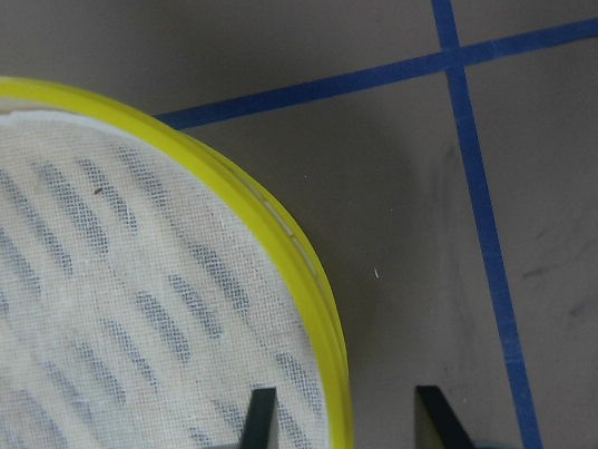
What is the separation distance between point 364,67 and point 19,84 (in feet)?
0.545

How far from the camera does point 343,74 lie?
26.6 cm

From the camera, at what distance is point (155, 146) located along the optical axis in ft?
0.487

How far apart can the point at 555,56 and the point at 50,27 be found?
262mm

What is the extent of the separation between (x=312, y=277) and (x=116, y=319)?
0.079 m

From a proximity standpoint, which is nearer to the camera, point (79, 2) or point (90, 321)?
point (90, 321)

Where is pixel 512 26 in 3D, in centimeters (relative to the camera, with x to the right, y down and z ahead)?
(11.0, -10.2, 26.2)

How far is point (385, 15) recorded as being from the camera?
26.4 centimetres

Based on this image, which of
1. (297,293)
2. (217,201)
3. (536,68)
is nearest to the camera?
(297,293)

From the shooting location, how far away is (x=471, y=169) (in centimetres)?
26.5

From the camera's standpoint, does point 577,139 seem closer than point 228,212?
No

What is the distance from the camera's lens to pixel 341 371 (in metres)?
0.156

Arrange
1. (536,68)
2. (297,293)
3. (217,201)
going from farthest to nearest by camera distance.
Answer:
(536,68) → (217,201) → (297,293)

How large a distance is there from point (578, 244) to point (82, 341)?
0.238m

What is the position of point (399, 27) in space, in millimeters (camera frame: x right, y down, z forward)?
(52, -102, 264)

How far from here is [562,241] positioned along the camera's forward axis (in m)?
0.264

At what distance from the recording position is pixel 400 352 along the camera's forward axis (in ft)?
0.880

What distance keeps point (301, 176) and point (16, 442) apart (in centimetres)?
16.7

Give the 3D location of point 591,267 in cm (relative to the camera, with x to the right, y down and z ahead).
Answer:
(15.3, 2.3, 26.4)

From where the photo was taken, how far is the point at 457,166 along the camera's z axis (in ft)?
0.870

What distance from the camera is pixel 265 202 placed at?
16.0cm

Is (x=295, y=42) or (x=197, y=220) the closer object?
(x=197, y=220)

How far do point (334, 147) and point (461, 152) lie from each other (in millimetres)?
66
